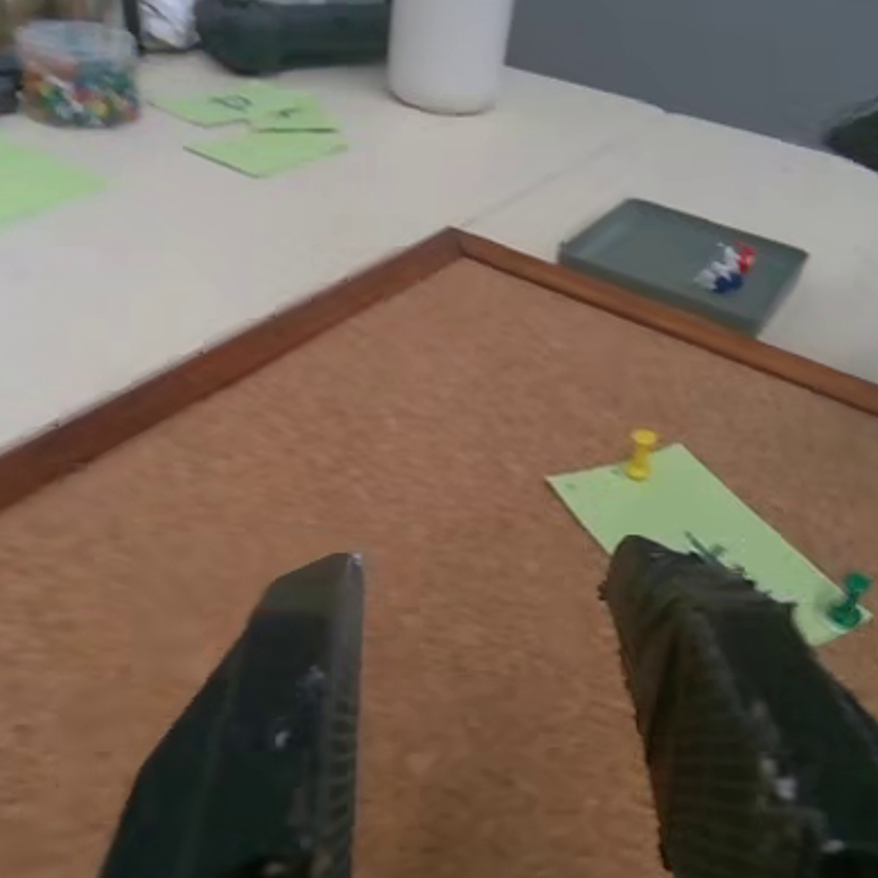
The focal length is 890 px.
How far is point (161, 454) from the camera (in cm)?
23.7
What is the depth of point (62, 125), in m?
0.472
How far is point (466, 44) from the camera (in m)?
0.544
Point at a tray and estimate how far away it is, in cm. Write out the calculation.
Location: (678, 260)
Opposite edges: (592, 223), (784, 296)
Apparent size = √((784 − 592)² + (296 − 223)²) = 205 px
Physical size ≈ 9.2 cm
Distance from the camera = focal length × physical size / apparent size = 890 × 9.2 / 205 = 39.9 cm
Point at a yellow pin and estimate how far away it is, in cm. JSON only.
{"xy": [639, 454], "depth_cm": 24.8}
